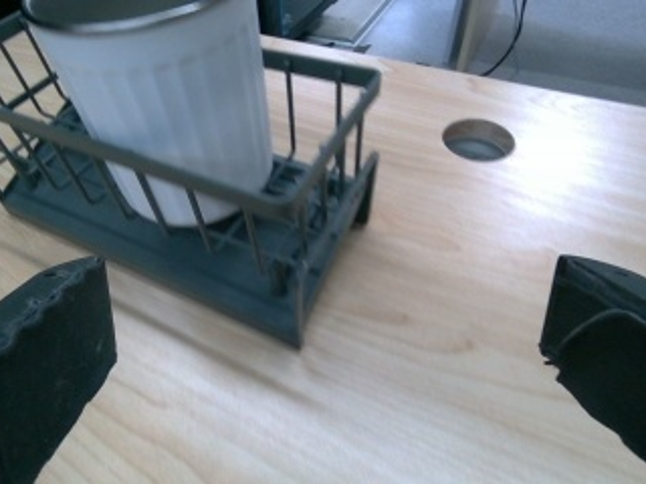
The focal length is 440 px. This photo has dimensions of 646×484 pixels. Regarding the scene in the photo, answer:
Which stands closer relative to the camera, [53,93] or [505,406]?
[505,406]

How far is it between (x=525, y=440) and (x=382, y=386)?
6.3 cm

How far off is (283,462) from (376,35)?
183.7 cm

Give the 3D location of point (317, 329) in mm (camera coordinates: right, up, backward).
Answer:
(-3, -46, -229)

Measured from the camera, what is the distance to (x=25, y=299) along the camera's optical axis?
0.066 m

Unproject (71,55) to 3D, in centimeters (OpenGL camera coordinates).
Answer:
(-8.5, 6.3, -14.2)

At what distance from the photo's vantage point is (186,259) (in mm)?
236

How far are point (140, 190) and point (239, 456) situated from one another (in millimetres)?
128

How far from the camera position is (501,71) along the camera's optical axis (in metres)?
1.595

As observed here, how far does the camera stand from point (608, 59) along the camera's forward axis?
162.5cm

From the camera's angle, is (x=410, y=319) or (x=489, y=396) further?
(x=410, y=319)

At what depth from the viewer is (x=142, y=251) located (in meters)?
0.243

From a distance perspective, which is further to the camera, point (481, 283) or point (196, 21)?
point (481, 283)

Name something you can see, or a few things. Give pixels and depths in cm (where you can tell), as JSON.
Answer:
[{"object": "white ribbed mug", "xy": [166, 99], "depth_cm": 15.5}, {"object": "dark wire rack", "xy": [287, 206]}]

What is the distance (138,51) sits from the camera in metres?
0.139

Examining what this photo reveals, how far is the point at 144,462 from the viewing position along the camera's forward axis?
0.616 ft

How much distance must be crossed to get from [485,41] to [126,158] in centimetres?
188.4

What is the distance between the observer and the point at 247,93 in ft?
0.577
